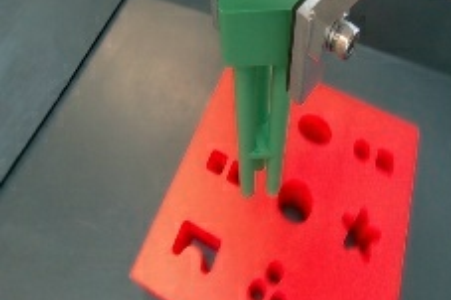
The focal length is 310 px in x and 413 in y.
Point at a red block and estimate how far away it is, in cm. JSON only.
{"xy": [308, 275], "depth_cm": 28.4}
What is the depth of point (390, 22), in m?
0.428
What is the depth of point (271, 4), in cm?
12.7
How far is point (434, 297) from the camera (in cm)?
32.1
